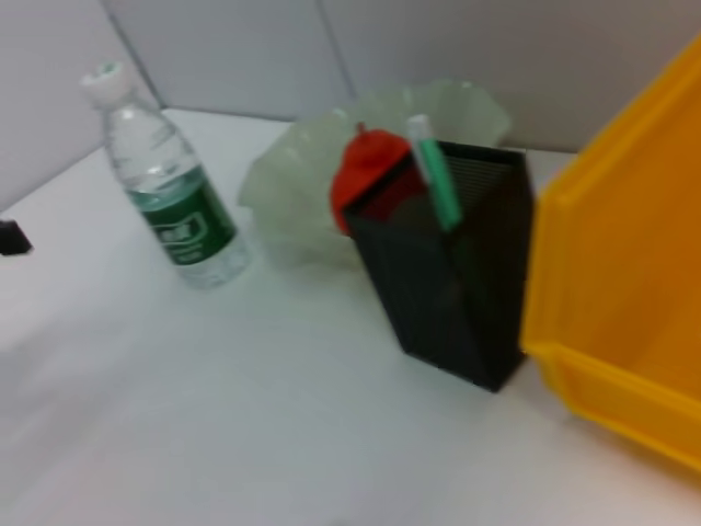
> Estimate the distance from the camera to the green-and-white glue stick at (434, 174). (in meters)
Roughly 0.365 m.
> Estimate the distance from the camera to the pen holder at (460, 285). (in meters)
Roughly 0.319 m.
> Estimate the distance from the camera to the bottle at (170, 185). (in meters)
Roughly 0.488 m.
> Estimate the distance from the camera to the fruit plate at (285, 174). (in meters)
Roughly 0.571 m.
